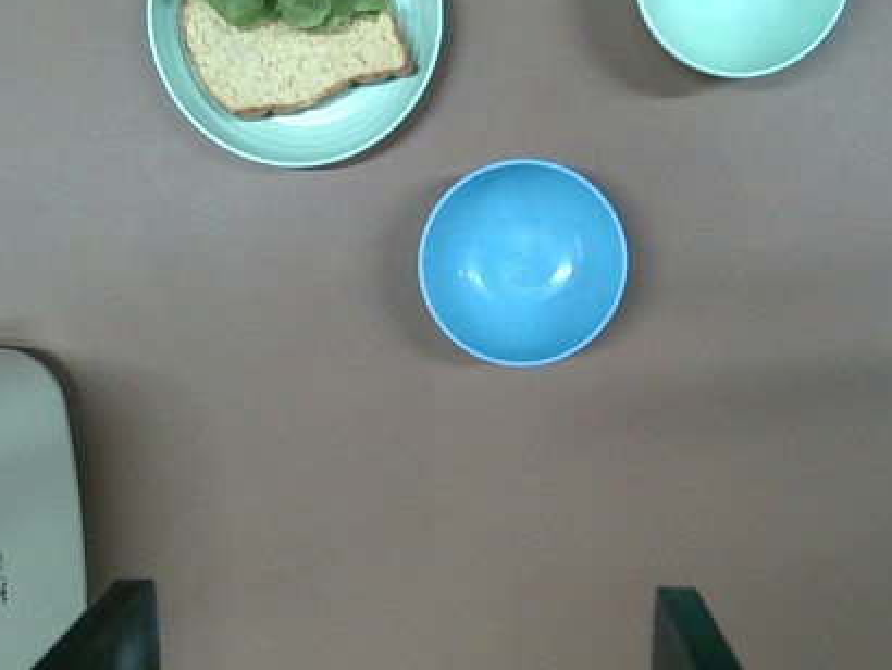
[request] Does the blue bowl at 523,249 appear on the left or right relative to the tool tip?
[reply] right
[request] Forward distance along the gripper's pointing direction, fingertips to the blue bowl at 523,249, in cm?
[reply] 43
